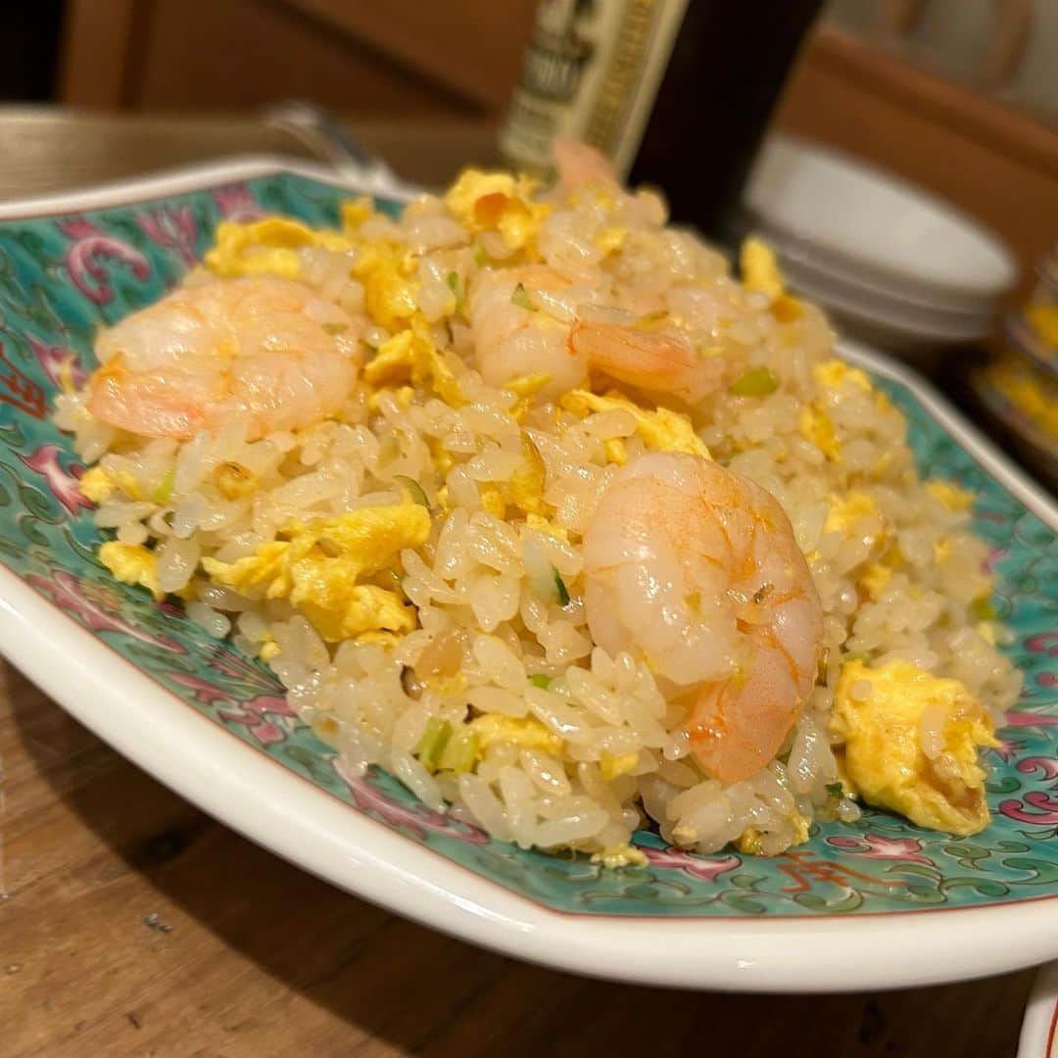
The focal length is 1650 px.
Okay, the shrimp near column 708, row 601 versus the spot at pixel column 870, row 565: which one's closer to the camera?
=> shrimp near column 708, row 601
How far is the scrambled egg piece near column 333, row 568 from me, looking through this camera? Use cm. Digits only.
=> 23.1
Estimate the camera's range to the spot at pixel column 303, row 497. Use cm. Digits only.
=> 24.1
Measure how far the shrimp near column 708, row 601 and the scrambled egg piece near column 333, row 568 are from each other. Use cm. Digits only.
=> 5.2
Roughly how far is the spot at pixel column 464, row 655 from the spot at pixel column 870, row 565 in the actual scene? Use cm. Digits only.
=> 7.8
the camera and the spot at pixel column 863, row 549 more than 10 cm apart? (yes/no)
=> Yes.
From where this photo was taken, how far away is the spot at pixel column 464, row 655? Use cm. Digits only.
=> 23.3
